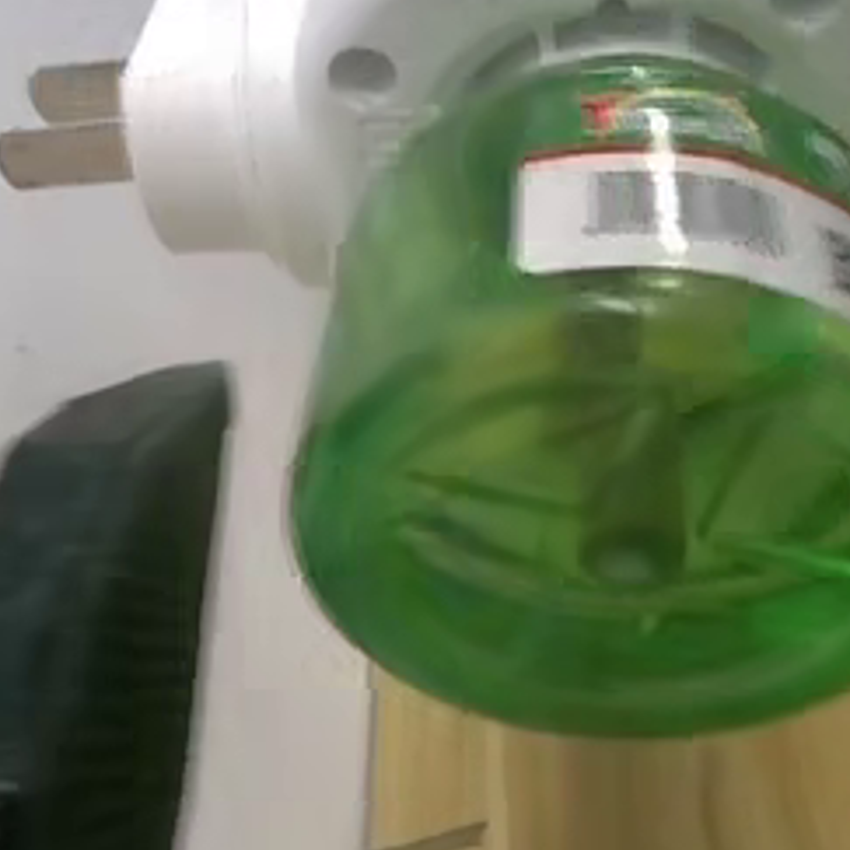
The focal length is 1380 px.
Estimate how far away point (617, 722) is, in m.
0.10
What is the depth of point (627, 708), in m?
0.10
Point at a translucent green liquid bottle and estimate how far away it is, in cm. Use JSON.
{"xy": [634, 480], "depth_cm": 8.9}
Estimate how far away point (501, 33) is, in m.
0.11
